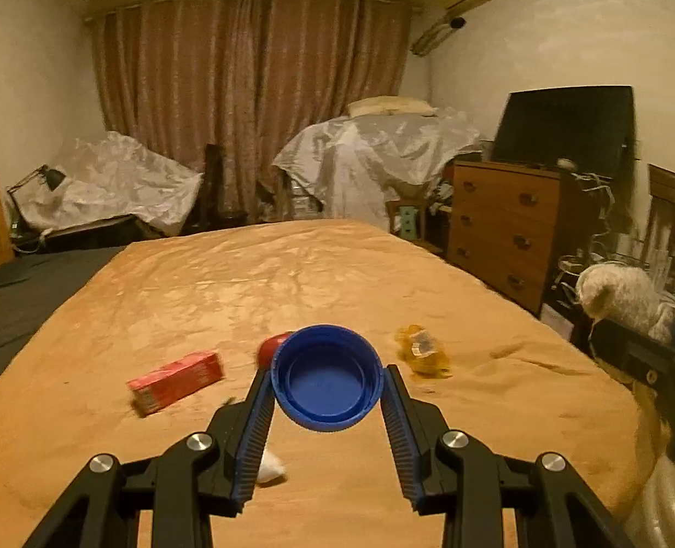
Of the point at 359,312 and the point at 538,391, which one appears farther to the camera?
the point at 359,312

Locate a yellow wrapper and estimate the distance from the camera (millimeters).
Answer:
(424, 351), 430 millimeters

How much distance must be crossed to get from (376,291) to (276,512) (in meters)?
0.53

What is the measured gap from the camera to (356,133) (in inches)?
79.14

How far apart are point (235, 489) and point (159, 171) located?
7.871ft

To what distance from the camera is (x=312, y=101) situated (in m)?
2.36

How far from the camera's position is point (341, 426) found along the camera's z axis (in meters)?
0.10

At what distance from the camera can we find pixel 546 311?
1.17 metres

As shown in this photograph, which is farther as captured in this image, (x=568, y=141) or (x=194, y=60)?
(x=194, y=60)

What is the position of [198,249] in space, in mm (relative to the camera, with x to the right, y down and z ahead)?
(-485, -93, 1099)

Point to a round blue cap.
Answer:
(326, 379)

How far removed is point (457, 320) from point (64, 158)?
2296 millimetres

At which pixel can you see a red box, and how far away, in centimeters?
[175, 382], 37.3 centimeters

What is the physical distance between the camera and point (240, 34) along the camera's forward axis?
6.445 feet

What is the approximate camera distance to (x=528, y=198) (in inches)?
48.13

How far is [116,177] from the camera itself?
1.69 metres

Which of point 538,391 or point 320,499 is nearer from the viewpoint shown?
point 320,499

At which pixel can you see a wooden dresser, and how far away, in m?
(506, 231), 1.386 m

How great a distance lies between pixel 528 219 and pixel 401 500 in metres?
1.31

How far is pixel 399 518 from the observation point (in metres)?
0.24

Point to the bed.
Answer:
(271, 286)

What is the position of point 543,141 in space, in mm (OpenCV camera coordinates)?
(1041, -688, 1372)
